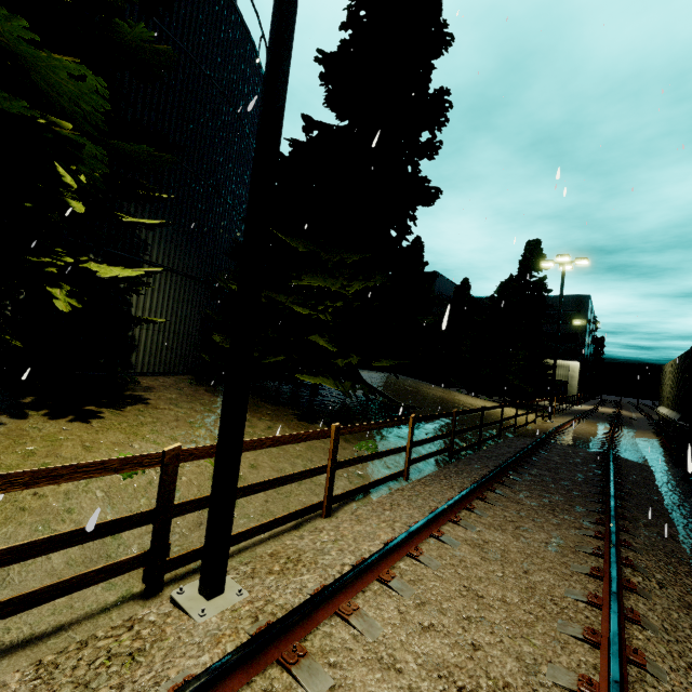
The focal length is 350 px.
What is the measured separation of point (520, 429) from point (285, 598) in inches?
638

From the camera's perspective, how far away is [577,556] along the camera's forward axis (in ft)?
15.5

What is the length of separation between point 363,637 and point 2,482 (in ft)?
9.94

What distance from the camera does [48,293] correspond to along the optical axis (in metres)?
5.01

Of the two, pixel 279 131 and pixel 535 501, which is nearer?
pixel 279 131

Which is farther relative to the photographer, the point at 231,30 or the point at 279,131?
the point at 231,30

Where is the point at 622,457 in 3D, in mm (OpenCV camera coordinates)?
(9525, 3859, 11930)

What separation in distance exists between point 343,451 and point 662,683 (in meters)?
5.64

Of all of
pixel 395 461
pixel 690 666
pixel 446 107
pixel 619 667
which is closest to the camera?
pixel 619 667

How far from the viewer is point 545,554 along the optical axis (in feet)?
15.4

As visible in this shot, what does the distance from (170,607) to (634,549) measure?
6150 mm

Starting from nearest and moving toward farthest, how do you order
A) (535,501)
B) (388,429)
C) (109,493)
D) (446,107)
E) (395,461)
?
(109,493) → (535,501) → (395,461) → (388,429) → (446,107)

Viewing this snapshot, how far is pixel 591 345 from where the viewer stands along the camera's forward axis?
61.5 meters

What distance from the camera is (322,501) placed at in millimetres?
5305

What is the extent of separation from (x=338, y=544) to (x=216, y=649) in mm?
1981

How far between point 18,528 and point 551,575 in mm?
5948

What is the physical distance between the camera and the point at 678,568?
4.86 metres

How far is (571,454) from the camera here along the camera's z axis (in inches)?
456

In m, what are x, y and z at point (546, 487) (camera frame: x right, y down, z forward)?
(4.47, 3.14, 7.71)

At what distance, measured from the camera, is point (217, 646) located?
265cm

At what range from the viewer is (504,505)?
6.31 m

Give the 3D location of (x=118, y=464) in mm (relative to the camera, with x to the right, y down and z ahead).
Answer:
(-2006, 1043, 3049)

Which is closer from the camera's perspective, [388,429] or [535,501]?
[535,501]
